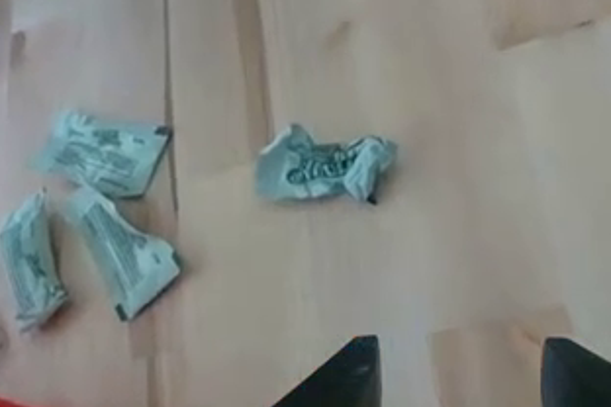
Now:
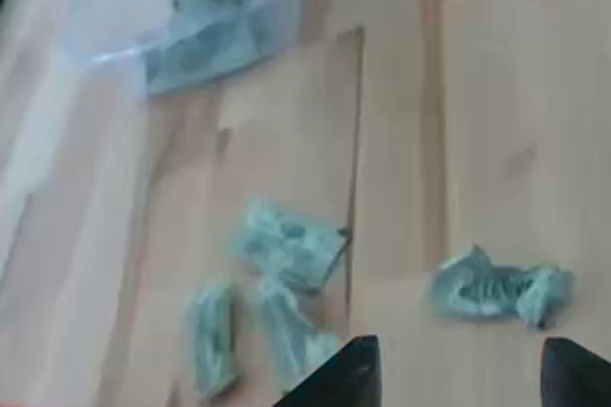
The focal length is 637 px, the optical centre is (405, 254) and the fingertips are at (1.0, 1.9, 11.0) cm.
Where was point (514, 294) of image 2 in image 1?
[340, 171]
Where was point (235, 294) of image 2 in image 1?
[53, 211]
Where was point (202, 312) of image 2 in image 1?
[17, 235]
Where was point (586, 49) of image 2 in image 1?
out of view
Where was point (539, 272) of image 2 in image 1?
[363, 146]
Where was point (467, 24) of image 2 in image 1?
out of view
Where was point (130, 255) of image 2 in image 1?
out of view
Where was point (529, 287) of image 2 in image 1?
[355, 162]
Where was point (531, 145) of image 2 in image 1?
[349, 18]
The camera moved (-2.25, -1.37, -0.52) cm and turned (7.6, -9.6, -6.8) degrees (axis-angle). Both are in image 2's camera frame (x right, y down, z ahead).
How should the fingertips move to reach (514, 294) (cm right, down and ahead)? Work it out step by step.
Same point in image 1: (340, 171)
Lens distortion: small
With the camera's turn undone = (340, 171) rotated by (-7.6, 9.6, 6.8) degrees = (452, 255)
Shift in x = 452 − 514 = -62 px
Pixels from centre = 452 − 405 = 47 px
Depth = (focal length × move right − pixels from centre × move ahead) ÷ shift = (637 × (-2.25) − 47 × (-0.52)) ÷ (-62) = (-1433.25 − (-24.44)) ÷ (-62) = -1408.81 ÷ (-62) = 22.7 cm
Right of the camera = (x − centre x) × depth ÷ focal length = (514 − 405) × 22.7 ÷ 637 = 3.9 cm
Down from the camera = (y − centre y) × depth ÷ focal length = (294 − 254) × 22.7 ÷ 637 = 1.4 cm
Offset = (right, down, depth) − fingertips = (3.9, 1.4, 22.7) − (1.0, 1.9, 11.0) = (2.9, -0.5, 11.7) cm
Would closing now pinch that exact spot? no
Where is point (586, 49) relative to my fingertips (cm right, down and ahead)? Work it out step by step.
Same point in image 1: out of view, so can't triangulate
Depth ≈ 27.2 cm
Right of the camera = (x − centre x) × depth ÷ focal length = (586 − 405) × 27.2 ÷ 637 = 7.7 cm
Down from the camera = (y − centre y) × depth ÷ focal length = (49 − 254) × 27.2 ÷ 637 = -8.8 cm
Offset = (right, down, depth) − fingertips = (7.7, -8.8, 27.2) − (1.0, 1.9, 11.0) = (6.7, -10.7, 16.2) cm
Would closing now pinch that exact spot? no
